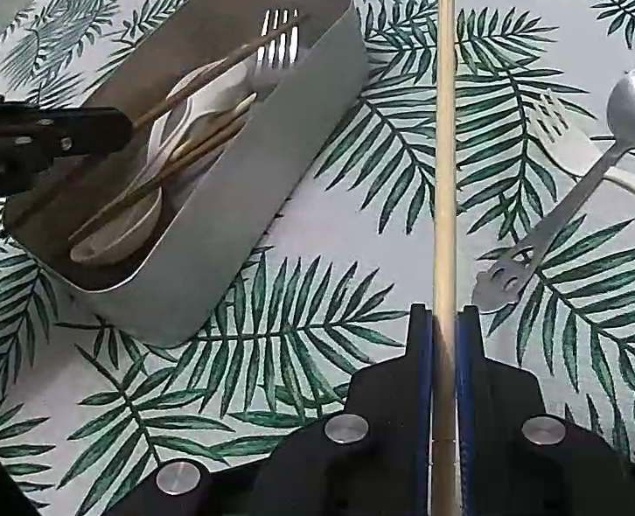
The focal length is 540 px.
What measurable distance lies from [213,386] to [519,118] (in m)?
0.198

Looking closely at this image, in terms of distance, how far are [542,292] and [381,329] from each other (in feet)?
0.222

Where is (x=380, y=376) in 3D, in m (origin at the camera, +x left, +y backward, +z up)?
(-0.011, -0.100, -0.022)

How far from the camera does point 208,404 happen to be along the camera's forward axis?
0.733 feet

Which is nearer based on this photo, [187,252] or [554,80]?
[187,252]

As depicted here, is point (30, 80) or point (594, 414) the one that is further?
point (30, 80)

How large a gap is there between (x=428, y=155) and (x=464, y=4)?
0.456 feet

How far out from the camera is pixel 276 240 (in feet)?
0.847

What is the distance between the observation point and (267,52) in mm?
315

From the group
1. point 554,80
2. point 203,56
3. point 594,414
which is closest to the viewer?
point 594,414

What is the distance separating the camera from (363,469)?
80 mm

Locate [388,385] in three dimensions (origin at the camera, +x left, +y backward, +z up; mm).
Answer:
(-12, -97, -24)

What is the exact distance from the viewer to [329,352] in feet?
0.720

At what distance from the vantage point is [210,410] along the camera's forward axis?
221 mm

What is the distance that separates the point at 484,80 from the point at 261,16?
15.1cm

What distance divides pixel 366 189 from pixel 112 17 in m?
0.358

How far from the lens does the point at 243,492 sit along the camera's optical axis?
0.080 meters

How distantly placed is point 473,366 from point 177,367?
169 mm

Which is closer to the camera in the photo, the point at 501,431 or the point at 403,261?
the point at 501,431

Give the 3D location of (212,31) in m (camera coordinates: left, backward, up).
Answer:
(0.076, -0.333, 0.146)

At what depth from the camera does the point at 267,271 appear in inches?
9.86

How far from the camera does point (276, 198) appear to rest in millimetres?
260

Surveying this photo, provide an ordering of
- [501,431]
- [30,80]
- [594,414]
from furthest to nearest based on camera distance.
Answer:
1. [30,80]
2. [594,414]
3. [501,431]
